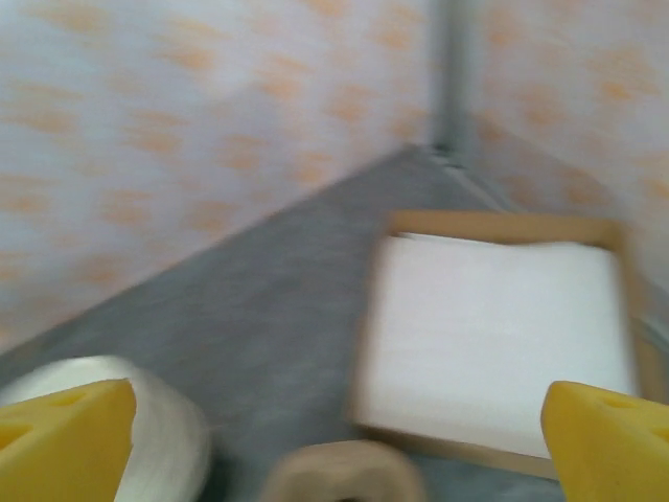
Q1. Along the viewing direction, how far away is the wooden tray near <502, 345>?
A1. Depth: 13.5 inches.

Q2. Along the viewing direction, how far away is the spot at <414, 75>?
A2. Depth: 20.0 inches.

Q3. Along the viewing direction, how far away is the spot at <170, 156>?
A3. Depth: 17.2 inches.

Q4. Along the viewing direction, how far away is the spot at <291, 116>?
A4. Depth: 18.5 inches.

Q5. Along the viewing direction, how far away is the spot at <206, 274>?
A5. Depth: 19.5 inches.

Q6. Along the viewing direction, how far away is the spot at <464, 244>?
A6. Depth: 16.6 inches.

